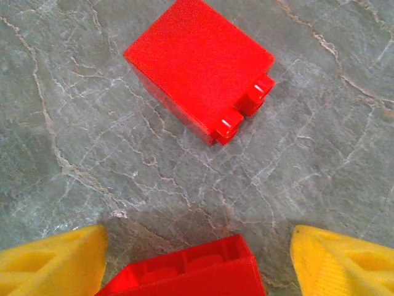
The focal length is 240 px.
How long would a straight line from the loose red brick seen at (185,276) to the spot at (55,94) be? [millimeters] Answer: The Euclidean distance from the loose red brick seen at (185,276) to the spot at (55,94) measures 98 millimeters.
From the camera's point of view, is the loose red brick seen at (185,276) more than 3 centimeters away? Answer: Yes
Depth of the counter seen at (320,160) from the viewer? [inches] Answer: The counter seen at (320,160) sits 3.9 inches from the camera.
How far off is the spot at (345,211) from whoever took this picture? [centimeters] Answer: The camera is separated from the spot at (345,211) by 9.5 centimeters.
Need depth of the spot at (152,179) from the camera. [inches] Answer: The estimated depth of the spot at (152,179) from the camera is 4.0 inches.
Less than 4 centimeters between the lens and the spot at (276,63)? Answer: No
